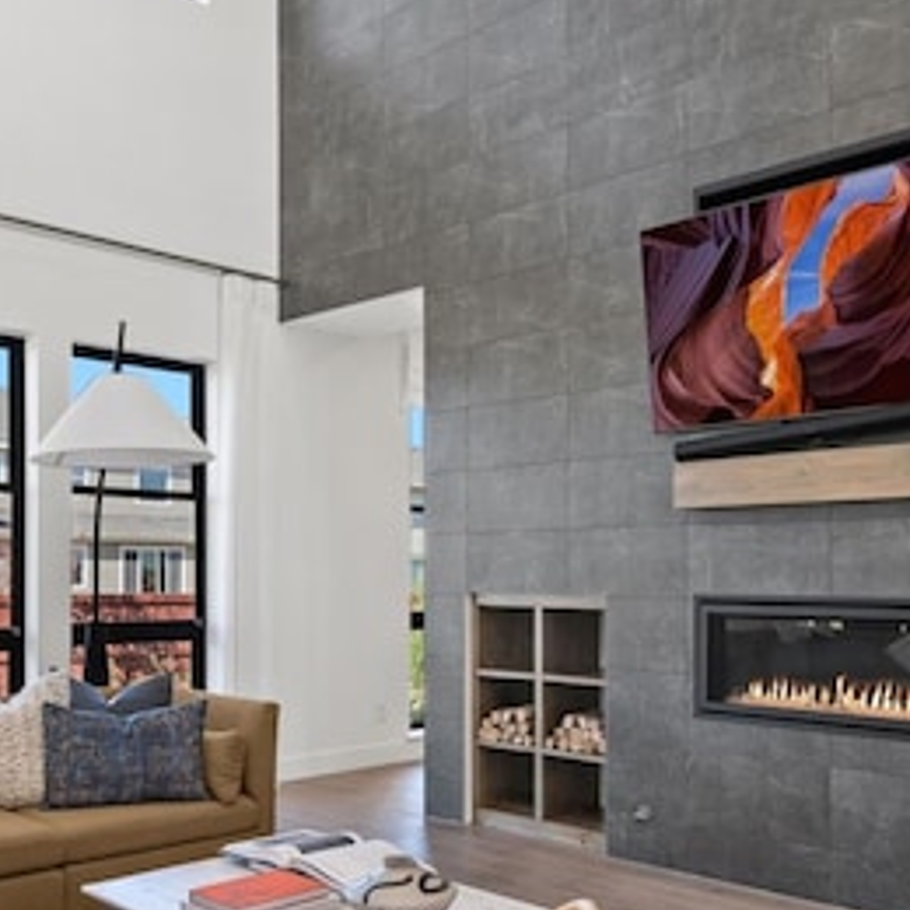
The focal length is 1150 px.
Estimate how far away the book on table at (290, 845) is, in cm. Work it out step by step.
Opposite edges: (228, 859), (355, 834)
True size ≈ 32.8 cm
Apparent size = √((355 − 228)² + (859 − 834)²) = 129 px
Distance from the camera = focal length × true size ÷ apparent size = 1150 × 32.8 ÷ 129 = 292.4 cm
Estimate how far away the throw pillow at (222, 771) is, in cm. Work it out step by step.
Opposite edges: (224, 730), (224, 803)
True size ≈ 24.5 cm
Apparent size = 803 − 730 = 73 px
Distance from the camera = focal length × true size ÷ apparent size = 1150 × 24.5 ÷ 73 = 386.0 cm
